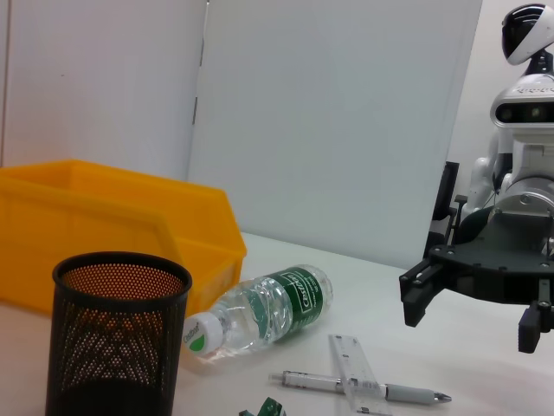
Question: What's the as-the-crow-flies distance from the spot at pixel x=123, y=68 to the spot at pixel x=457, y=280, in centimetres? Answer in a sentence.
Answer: Measured in 3D, the distance from the spot at pixel x=123, y=68 to the spot at pixel x=457, y=280 is 46.3 cm.

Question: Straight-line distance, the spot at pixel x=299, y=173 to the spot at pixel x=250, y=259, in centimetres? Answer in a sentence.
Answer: The straight-line distance between the spot at pixel x=299, y=173 and the spot at pixel x=250, y=259 is 17.6 cm.

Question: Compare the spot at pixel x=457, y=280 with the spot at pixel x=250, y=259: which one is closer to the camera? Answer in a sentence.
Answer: In the comparison between the spot at pixel x=457, y=280 and the spot at pixel x=250, y=259, the closer to the camera is the spot at pixel x=457, y=280.

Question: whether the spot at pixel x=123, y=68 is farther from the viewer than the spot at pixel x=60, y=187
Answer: Yes

